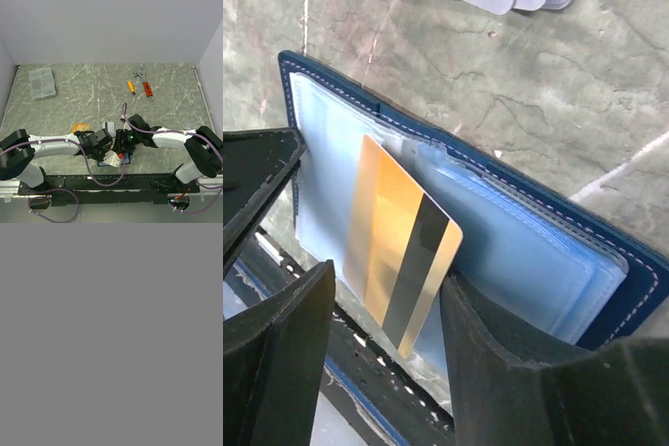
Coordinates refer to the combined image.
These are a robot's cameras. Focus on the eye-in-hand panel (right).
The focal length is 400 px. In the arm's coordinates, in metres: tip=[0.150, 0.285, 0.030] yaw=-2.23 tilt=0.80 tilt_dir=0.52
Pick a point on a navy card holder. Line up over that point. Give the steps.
Navy card holder: pixel (642, 280)
Going straight down, the gripper lands at: (400, 262)
Gap right in the picture: about 0.074 m
Gap up in the picture: about 0.028 m, ignoring height (the point only appears below the landing spot because of the viewpoint)
Picture right, in the arm's axes = (cos(yaw), sin(yaw)) = (cos(-2.23), sin(-2.23)) = (-0.612, -0.790)
Picture up, in the arm's axes = (-sin(yaw), cos(yaw)) = (0.790, -0.612)
Move = gap right * picture right + gap up * picture up = 0.074 * (-0.612, -0.790) + 0.028 * (0.790, -0.612) = (-0.023, -0.076) m
Goal = tip + move = (0.150, 0.285) + (-0.023, -0.076) = (0.127, 0.209) m
Distance to move = sqrt((-0.023)^2 + (-0.076)^2) = 0.079 m
Already lined up (within 0.02 m)? 0.079 >= 0.02, so no
